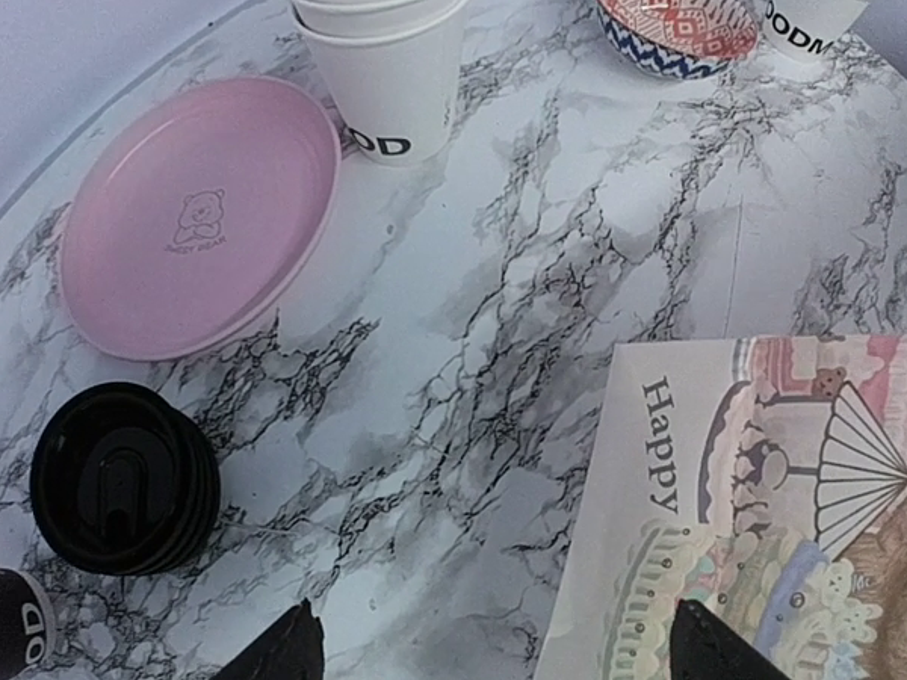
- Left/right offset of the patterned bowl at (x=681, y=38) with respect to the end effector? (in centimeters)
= right by 14.3
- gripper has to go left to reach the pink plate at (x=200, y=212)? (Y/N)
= Y
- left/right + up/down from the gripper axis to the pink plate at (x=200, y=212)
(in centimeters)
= left by 18.2, up by 6.3
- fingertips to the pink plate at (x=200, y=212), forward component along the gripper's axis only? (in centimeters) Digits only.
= 22.5
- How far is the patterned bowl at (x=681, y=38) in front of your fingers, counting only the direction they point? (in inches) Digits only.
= 12.9
